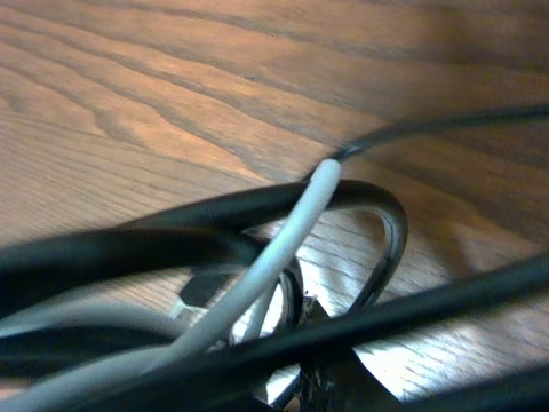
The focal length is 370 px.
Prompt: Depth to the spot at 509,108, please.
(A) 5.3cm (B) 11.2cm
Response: (B)

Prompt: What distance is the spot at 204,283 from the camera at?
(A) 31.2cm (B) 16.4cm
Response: (B)

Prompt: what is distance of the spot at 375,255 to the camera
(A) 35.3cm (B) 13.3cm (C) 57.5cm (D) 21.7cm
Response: (B)

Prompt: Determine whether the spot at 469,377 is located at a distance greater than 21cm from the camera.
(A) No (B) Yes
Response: (A)

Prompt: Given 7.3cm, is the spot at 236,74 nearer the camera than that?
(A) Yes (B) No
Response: (B)

